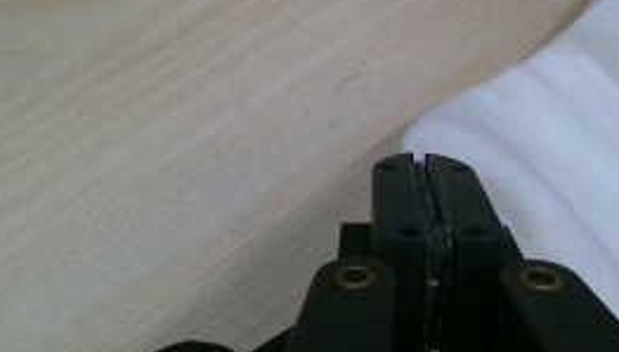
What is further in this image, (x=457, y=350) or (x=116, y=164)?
(x=116, y=164)

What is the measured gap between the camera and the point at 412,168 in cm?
10.1

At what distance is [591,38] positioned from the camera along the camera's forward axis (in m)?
0.15

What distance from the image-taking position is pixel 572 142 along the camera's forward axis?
13.2cm

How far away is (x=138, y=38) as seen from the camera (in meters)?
0.15

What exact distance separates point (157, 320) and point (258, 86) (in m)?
0.07

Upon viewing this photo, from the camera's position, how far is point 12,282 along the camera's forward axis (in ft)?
0.41

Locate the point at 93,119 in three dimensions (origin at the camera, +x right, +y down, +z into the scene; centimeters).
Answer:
(-5.6, -1.5, 14.4)

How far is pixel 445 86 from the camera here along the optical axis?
0.15 metres

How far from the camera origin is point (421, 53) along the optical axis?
0.512 feet

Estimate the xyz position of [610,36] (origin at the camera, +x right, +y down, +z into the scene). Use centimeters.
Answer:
(9.4, -4.4, 14.9)

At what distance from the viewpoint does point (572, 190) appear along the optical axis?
12.4cm

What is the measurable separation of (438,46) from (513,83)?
0.03 m

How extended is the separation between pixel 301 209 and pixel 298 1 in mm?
70

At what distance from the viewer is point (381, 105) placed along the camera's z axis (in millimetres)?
148

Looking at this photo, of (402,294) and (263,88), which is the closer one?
(402,294)

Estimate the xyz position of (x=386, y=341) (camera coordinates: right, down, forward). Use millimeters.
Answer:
(9, 19, 60)

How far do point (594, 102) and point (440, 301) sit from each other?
0.317 ft

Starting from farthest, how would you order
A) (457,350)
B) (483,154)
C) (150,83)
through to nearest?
(150,83)
(483,154)
(457,350)

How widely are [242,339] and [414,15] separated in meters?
0.11

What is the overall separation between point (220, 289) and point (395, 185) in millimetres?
55

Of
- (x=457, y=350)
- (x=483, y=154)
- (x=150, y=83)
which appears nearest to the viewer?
(x=457, y=350)

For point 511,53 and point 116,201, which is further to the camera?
point 511,53
